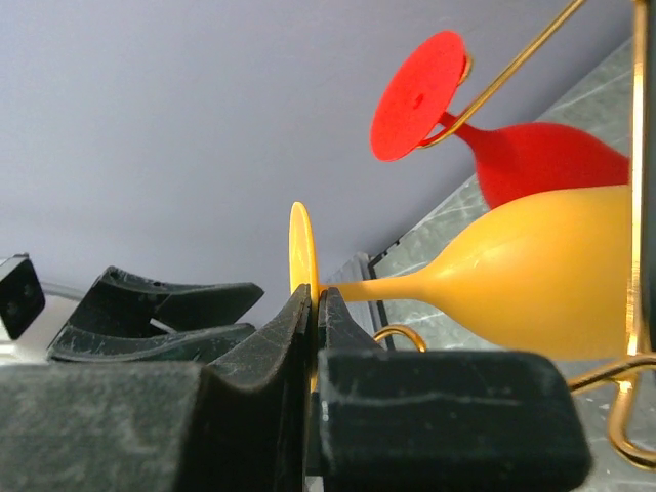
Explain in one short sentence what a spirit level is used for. A spirit level is used to check whether a surface is perfectly horizontal or vertical.
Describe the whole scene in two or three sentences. A black gripper is pinching the thin round base of a yellow stemmed goblet. A red goblet of similar shape hangs from a gold wire rack nearby. Behind them are a grey marbled surface and a plain grey wall or panel.
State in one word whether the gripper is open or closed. Closed
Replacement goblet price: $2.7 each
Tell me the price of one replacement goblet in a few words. $2.7 each
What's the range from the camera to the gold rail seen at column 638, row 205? About 119mm.
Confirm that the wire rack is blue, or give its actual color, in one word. Gold
